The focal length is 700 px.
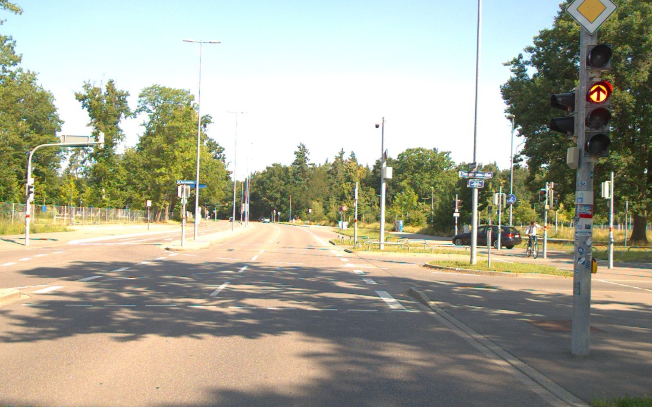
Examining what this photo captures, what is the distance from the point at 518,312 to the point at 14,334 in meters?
7.71

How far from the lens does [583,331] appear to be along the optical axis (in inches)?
374

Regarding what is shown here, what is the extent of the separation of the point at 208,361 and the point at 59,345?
206cm

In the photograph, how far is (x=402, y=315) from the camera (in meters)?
11.2

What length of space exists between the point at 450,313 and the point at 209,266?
11.8m

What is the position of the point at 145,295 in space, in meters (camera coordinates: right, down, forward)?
(-3.49, 1.71, 13.49)

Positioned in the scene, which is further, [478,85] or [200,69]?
[200,69]

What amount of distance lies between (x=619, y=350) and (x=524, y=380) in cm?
215

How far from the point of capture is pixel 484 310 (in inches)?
464

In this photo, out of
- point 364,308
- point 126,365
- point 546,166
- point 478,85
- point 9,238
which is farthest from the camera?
point 546,166

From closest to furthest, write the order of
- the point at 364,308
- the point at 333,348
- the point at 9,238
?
1. the point at 333,348
2. the point at 364,308
3. the point at 9,238

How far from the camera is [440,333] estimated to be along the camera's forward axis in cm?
942

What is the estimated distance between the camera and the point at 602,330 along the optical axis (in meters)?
9.72

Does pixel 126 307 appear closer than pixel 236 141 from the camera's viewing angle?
Yes

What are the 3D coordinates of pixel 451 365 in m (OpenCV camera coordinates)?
(1.31, 1.62, 7.22)

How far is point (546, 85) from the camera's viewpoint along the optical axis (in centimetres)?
5084

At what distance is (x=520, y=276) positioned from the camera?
69.0ft

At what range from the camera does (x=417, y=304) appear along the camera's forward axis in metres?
12.8

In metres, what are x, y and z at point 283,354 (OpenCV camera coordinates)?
(-0.48, 1.61, 7.79)

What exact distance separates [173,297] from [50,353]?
5361 mm

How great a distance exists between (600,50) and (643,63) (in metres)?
43.9

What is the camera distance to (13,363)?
23.5ft

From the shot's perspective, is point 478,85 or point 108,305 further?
point 478,85
